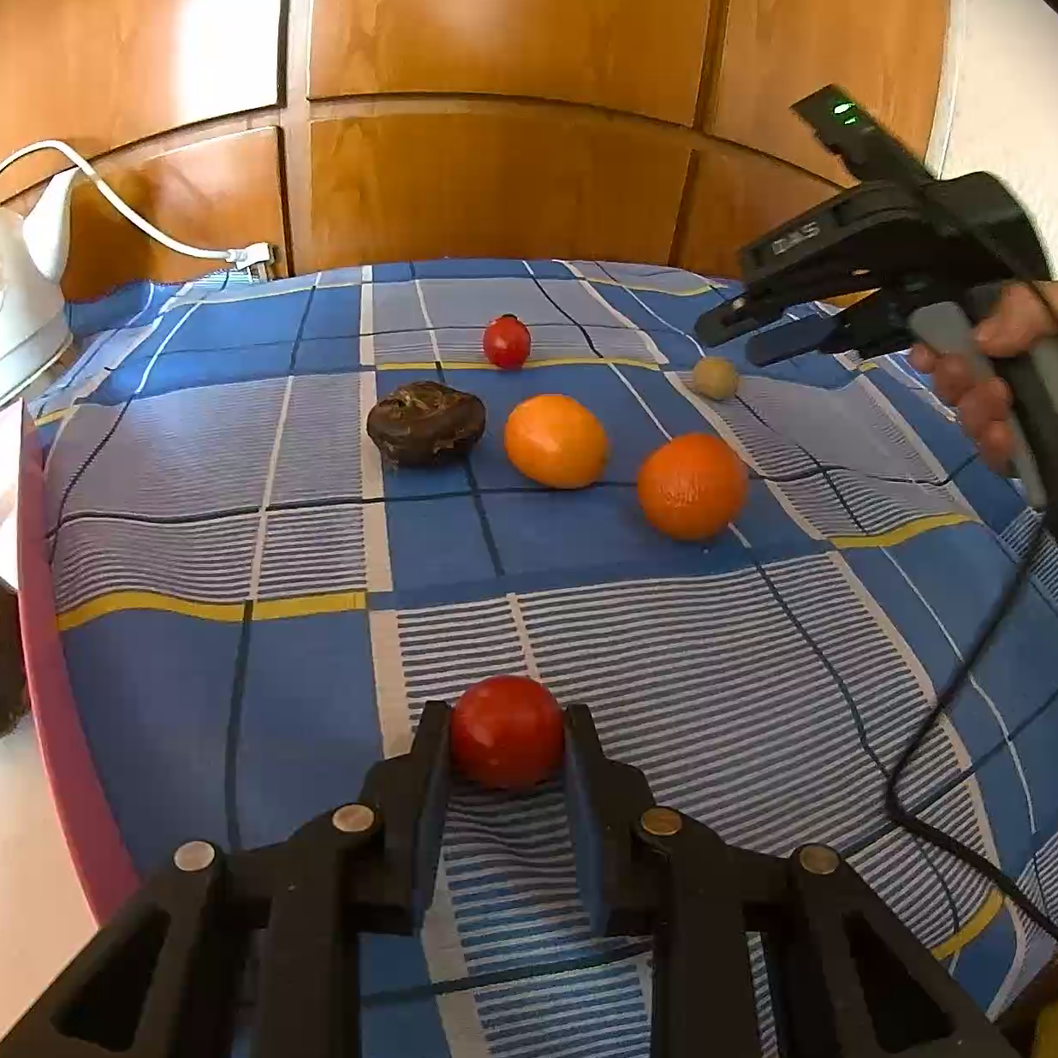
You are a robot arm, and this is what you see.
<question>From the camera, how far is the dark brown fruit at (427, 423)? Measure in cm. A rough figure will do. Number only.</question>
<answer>19</answer>
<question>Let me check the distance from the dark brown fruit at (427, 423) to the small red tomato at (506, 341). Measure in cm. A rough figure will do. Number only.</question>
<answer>10</answer>
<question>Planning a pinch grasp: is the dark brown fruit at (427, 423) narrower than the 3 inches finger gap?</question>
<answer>yes</answer>
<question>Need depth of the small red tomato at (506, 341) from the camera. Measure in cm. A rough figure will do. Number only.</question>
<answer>25</answer>
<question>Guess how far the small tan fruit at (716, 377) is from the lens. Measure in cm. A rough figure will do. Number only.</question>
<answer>26</answer>
